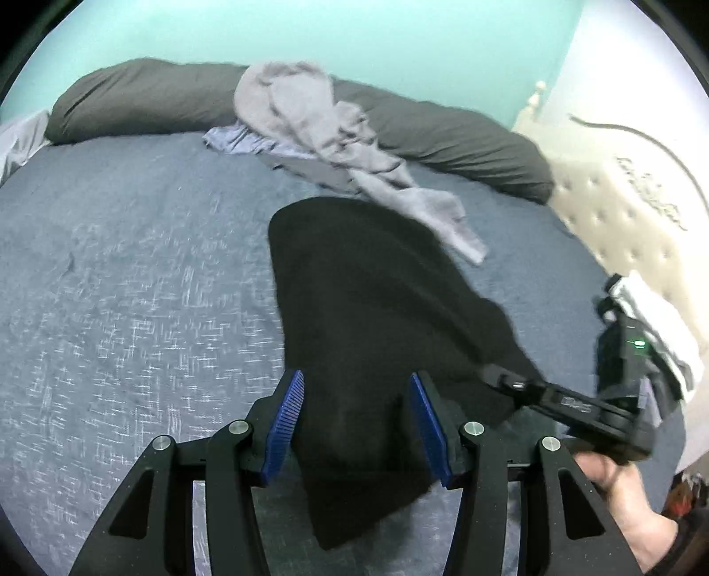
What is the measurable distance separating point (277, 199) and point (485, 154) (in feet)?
2.293

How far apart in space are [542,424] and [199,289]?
421 millimetres

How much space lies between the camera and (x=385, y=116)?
24.94 inches

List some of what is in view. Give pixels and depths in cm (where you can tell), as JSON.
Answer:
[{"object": "black garment", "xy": [377, 288]}, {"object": "blue patterned bedspread", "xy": [132, 275], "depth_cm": 21.6}]

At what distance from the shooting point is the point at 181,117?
1.395 ft

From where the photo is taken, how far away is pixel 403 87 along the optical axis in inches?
30.92

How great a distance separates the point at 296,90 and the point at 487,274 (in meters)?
0.593

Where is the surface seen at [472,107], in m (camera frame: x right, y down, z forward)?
(0.501, -0.842, 0.881)

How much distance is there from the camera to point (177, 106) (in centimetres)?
40.5

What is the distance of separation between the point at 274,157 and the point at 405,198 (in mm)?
269

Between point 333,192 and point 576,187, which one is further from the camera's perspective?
point 576,187

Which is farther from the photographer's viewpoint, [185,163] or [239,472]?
[185,163]

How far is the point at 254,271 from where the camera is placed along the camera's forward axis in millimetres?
275

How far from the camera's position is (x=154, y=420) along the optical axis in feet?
0.483

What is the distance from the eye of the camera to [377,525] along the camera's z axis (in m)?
0.153

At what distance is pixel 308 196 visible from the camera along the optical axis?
0.417 m

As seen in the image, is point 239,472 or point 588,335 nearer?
point 239,472

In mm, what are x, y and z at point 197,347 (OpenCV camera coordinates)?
(-132, 37, 199)
